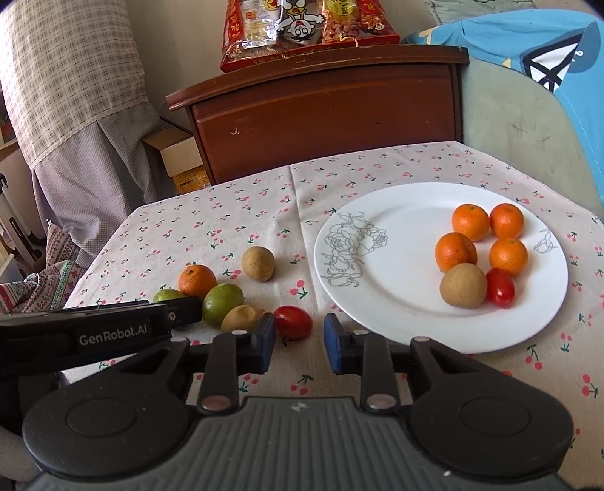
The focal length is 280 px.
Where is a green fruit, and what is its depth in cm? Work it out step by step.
Pixel: (223, 297)
Edge pixels: (203, 319), (237, 286)
Apparent span = sqrt((237 - 203)**2 + (319 - 286)**2) = 47 px
Actual span ~ 3.3 cm
Depth = focal length * actual span / apparent span = 280 * 3.3 / 47 = 19.7 cm
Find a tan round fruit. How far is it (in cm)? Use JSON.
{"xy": [464, 282], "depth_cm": 14.1}
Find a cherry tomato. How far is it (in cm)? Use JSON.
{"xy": [500, 282], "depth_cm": 13.7}
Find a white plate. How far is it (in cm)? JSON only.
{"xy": [376, 266], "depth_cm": 20.2}
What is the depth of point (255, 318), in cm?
16.5
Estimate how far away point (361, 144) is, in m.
0.425
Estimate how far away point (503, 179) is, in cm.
27.6
